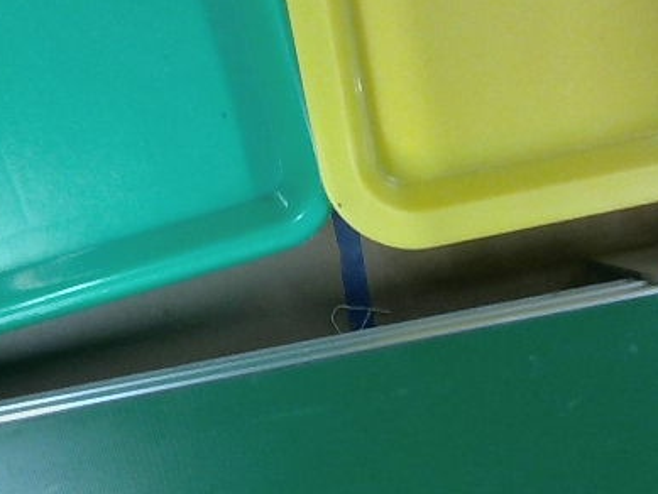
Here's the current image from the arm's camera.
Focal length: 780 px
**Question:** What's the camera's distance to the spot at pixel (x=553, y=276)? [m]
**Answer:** 0.335 meters

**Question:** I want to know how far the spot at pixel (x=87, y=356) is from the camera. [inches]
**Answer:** 12.9 inches

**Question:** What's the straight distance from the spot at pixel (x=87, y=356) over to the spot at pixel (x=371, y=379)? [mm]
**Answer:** 133 millimeters

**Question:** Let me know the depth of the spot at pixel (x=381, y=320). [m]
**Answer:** 0.333 meters

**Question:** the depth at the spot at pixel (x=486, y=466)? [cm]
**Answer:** 27.0 centimeters

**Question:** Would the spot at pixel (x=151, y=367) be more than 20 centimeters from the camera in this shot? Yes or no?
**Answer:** yes

